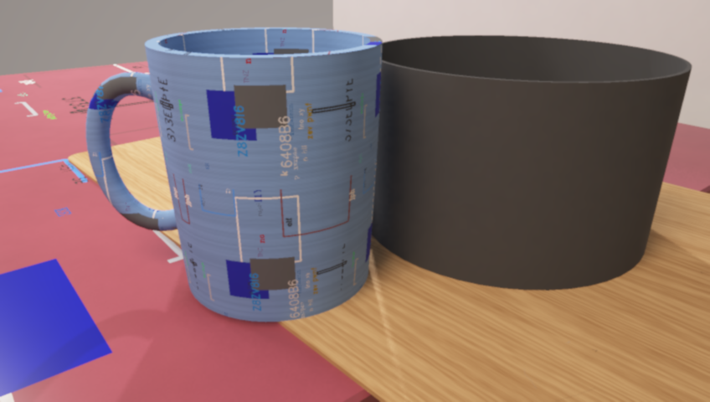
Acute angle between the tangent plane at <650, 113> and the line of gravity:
0°
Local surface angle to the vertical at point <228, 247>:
2°
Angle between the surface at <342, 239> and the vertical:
3°
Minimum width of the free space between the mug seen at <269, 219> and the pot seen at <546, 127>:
0.009 m
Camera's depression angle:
24°
